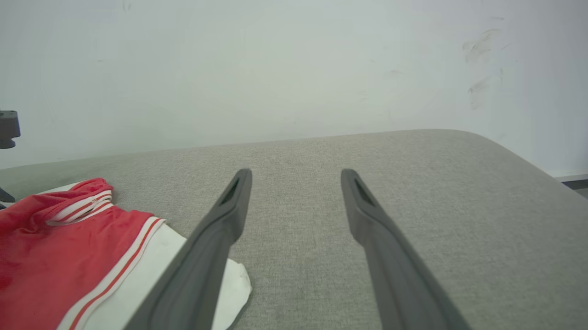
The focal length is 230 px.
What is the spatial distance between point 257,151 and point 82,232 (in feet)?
0.753

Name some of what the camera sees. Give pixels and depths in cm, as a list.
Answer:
- pale wall [294,68]: 48.8 cm

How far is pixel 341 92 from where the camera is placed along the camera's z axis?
514 millimetres

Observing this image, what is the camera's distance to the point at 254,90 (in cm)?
50.9

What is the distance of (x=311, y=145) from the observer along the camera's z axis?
1.211 ft

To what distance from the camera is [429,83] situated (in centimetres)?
50.6

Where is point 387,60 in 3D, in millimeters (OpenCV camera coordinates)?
(204, -220, 481)

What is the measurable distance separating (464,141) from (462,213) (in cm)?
18.5

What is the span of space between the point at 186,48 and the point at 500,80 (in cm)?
70.9

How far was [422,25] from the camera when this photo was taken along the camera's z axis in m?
0.448

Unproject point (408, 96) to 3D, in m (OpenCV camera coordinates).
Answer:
(0.268, -0.154, 0.520)

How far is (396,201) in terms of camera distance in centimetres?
23.3

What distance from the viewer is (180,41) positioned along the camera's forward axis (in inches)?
18.06

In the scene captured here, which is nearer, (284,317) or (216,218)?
(216,218)

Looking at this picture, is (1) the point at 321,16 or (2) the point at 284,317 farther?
(1) the point at 321,16

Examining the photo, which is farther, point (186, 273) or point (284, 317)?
point (284, 317)

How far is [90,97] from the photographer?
1.693 ft

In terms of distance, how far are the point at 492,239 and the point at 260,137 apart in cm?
47.3
